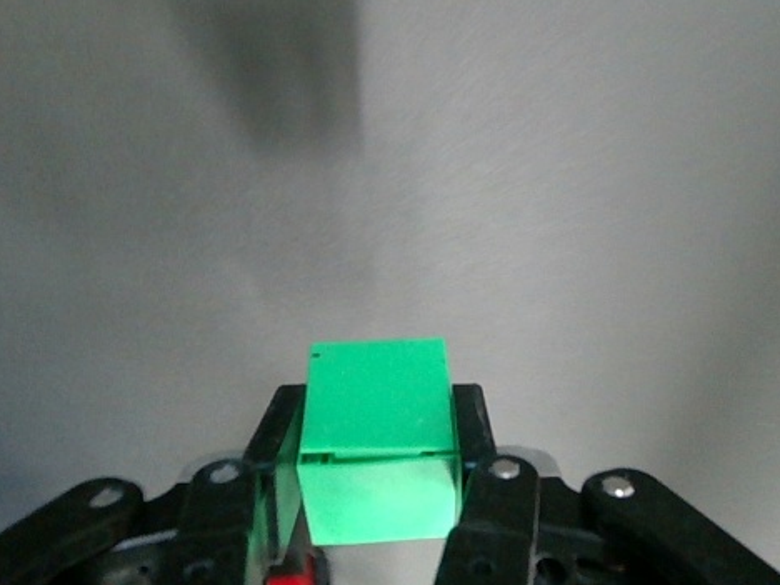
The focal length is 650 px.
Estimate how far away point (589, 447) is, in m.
0.342
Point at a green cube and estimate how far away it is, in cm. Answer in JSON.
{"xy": [377, 452], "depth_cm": 13.6}
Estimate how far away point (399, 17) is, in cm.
19.1
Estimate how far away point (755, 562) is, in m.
0.091
